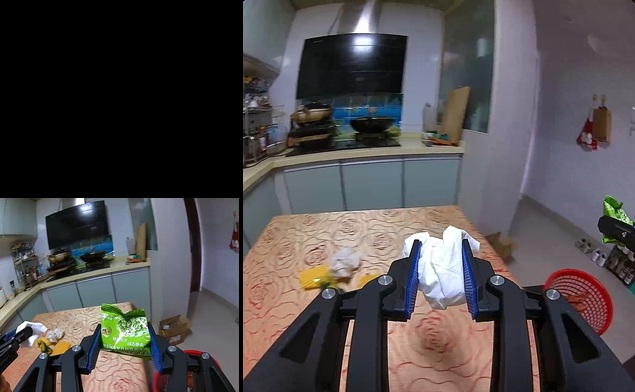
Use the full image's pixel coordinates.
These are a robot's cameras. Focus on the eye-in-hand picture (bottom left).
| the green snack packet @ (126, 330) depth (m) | 0.10 |
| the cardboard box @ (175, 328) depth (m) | 0.96 |
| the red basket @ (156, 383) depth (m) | 0.22 |
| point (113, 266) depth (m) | 1.15 |
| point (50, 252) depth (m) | 1.39 |
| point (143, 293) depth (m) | 1.23 |
